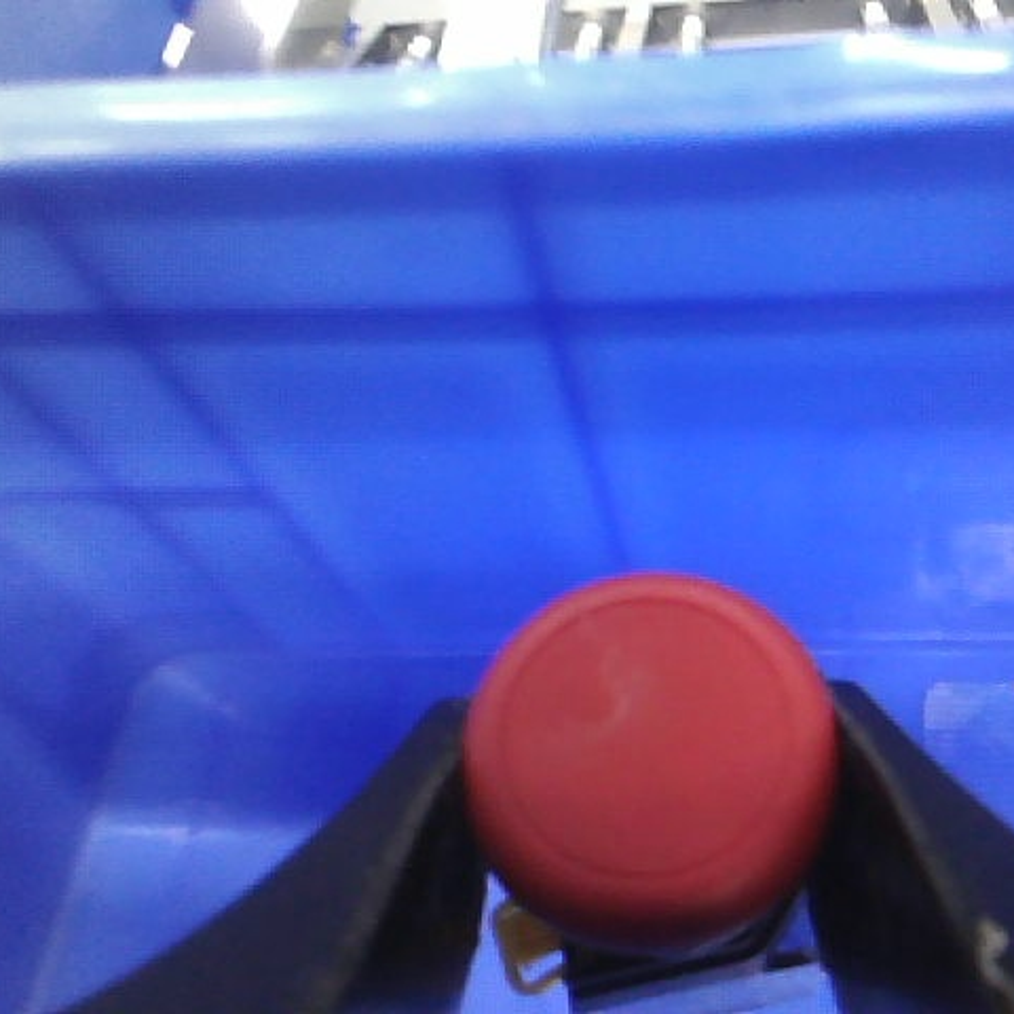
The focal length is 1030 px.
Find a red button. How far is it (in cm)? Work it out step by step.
Position in the image: (653, 748)
Edge pixels: (650, 575), (650, 951)
Size in pixels = 951 - 575 = 376 px
Real size ≈ 3.6 cm
Distance = focal length * real size / size in pixels = 1030 * 3.6 / 376 = 9.9 cm
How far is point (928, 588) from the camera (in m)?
0.203
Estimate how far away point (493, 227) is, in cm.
12.8
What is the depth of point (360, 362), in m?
0.153
